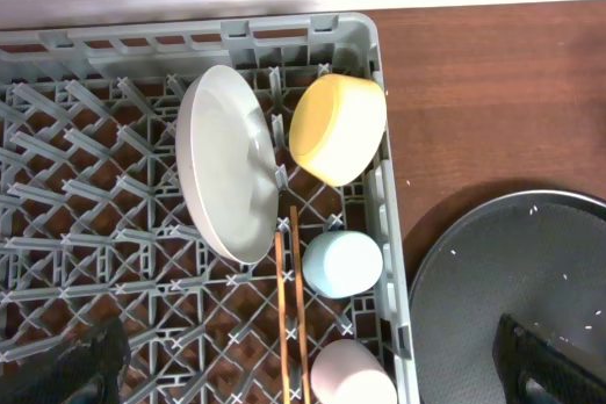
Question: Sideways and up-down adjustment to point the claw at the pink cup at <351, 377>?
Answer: 3.4 centimeters right, 21.3 centimeters down

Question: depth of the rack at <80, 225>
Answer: ~44.2 centimeters

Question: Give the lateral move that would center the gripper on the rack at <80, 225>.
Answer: 27.5 centimeters left

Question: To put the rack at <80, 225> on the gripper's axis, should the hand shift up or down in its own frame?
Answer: down

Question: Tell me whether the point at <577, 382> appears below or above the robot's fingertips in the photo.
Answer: below

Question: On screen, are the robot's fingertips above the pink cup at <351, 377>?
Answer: yes

